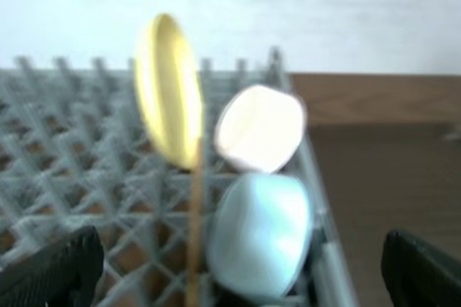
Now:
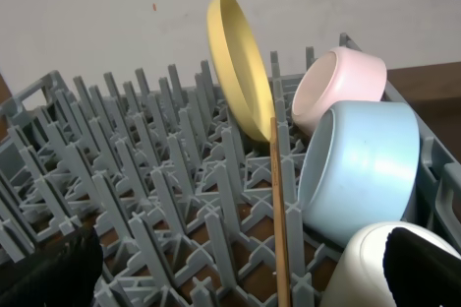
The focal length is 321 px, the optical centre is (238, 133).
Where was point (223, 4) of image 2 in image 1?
[154, 36]
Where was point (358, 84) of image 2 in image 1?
[275, 135]
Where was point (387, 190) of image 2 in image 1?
[276, 274]
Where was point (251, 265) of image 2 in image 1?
[164, 298]
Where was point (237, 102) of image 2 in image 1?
[162, 145]
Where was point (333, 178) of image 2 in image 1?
[237, 260]
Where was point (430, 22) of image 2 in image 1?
[353, 38]
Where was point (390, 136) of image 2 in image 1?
[286, 230]
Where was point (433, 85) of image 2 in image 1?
[346, 100]
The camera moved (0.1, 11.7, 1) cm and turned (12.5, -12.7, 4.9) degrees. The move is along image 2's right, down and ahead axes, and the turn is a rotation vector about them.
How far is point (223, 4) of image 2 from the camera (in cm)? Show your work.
Match in image 1: (154, 36)
Lens distortion: small
Without the rotation = (154, 36) rotated by (-12.5, 12.7, -4.9) degrees = (224, 115)
Parallax in y = 115 - 4 = 111 px
Pixels from centre = 115 - 133 = -18 px
Depth = (focal length × move down - pixels from centre × move ahead) / parallax = (321 × 11.7 - (-18) × 1) / 111 = (3755.7 - (-18)) / 111 = 3773.7 / 111 = 34.0 cm
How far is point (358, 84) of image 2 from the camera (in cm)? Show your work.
Match in image 1: (275, 135)
Lens distortion: small
Without the rotation = (275, 135) rotated by (-12.5, 12.7, -4.9) degrees = (356, 202)
Parallax in y = 202 - 84 = 118 px
Pixels from centre = 202 - 133 = 69 px
Depth = (focal length × move down - pixels from centre × move ahead) / parallax = (321 × 11.7 - 69 × 1) / 118 = (3755.7 - 69) / 118 = 3686.7 / 118 = 31.2 cm
